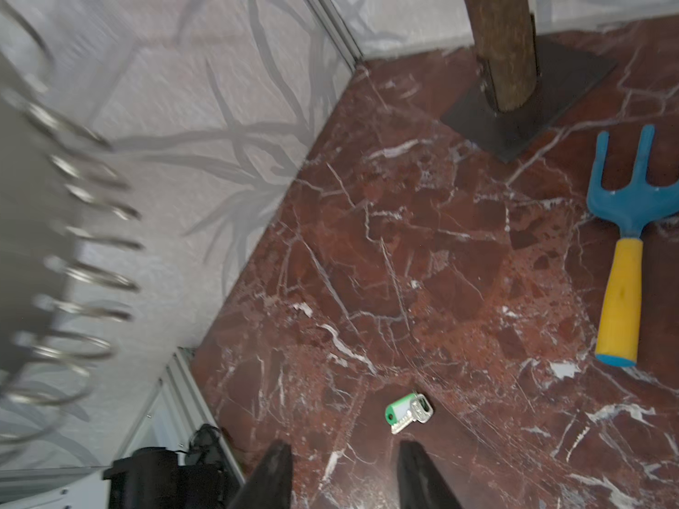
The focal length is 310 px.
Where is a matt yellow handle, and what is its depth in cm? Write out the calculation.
Position in the image: (622, 302)
Edge pixels: (615, 365), (627, 238)
Apparent size = √((627 - 615)² + (365 - 238)²) = 128 px
Physical size ≈ 10.4 cm
Distance = focal length · physical size / apparent size = 310 · 10.4 / 128 = 25.2 cm
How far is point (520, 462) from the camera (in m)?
0.273
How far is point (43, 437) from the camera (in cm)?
58.7
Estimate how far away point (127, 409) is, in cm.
66.9
